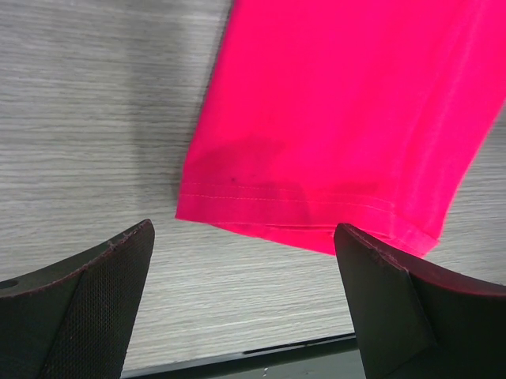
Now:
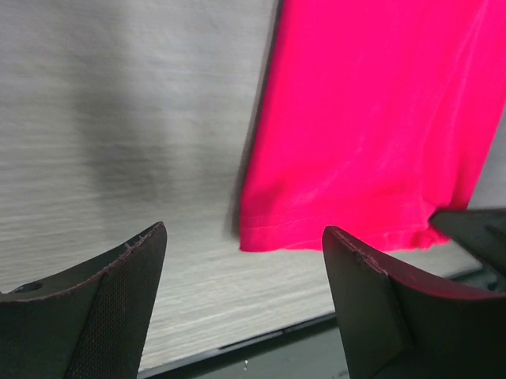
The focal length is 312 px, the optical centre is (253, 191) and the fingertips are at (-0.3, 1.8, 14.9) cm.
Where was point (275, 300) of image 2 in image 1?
[296, 314]
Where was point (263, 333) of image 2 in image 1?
[284, 344]
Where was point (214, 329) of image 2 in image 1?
[237, 335]
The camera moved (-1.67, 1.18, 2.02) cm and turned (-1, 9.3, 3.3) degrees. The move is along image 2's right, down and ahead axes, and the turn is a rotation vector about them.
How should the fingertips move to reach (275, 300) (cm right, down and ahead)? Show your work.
In image 1: (296, 314)
Lens distortion: small
Corrected for the turn = (296, 314) rotated by (1, -9.3, -3.3) degrees = (252, 305)
Shift in x = 252 - 275 = -23 px
Pixels from centre = 252 - 253 = -1 px
Depth = (focal length * move right - pixels from centre * move ahead) / shift = (312 * (-1.67) - (-1) * 2.02) / (-23) = (-521.04 - (-2.02)) / (-23) = -519.02 / (-23) = 22.6 cm
Right of the camera = (x - centre x) * depth / focal length = (275 - 253) * 22.6 / 312 = 1.6 cm
Down from the camera = (y - centre y) * depth / focal length = (300 - 191) * 22.6 / 312 = 7.9 cm
Offset = (right, down, depth) - fingertips = (1.6, 7.9, 22.6) - (-0.3, 1.8, 14.9) = (1.9, 6.1, 7.7) cm
Between the fingers? no
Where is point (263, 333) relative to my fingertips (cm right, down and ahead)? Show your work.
In image 1: (284, 344)
Lens distortion: small
Corrected for the turn = (284, 344) rotated by (1, -9.3, -3.3) degrees = (242, 336)
Shift in x = 242 - 263 = -21 px
Pixels from centre = 242 - 253 = -11 px
Depth = (focal length * move right - pixels from centre * move ahead) / shift = (312 * (-1.67) - (-11) * 2.02) / (-21) = (-521.04 - (-22.22)) / (-21) = -498.82 / (-21) = 23.8 cm
Right of the camera ~ 0.8 cm
Down from the camera ~ 11.0 cm
Offset = (right, down, depth) - fingertips = (0.8, 11.0, 23.8) - (-0.3, 1.8, 14.9) = (1.1, 9.2, 8.9) cm
Between the fingers? no
